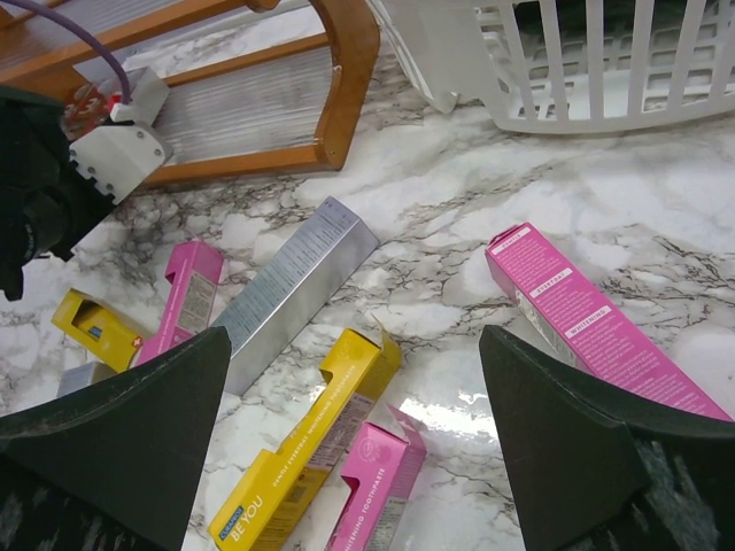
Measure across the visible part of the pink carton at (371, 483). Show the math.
True span ≈ 4.4 cm
Edge pixels: (341, 471), (408, 498)
Span in pixels = √((408 - 341)² + (498 - 471)²) = 72 px
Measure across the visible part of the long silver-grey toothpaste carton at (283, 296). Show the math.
True span ≈ 5.4 cm
Edge pixels: (258, 273), (309, 319)
Span in pixels = √((309 - 258)² + (319 - 273)²) = 69 px
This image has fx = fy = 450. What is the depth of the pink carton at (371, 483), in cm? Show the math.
Distance from the camera = focal length · true span / span in pixels = 450 · 4.4 / 72 = 27.5 cm
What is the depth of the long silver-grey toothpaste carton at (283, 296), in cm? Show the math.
Distance from the camera = focal length · true span / span in pixels = 450 · 5.4 / 69 = 35.2 cm
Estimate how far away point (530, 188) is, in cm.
33.2
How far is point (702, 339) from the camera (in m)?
0.246
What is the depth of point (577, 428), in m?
0.080
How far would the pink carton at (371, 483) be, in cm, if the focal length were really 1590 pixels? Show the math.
Distance from the camera = focal length · true span / span in pixels = 1590 · 4.4 / 72 = 97.2 cm
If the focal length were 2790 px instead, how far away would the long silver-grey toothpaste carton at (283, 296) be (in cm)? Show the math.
Distance from the camera = focal length · true span / span in pixels = 2790 · 5.4 / 69 = 218.3 cm
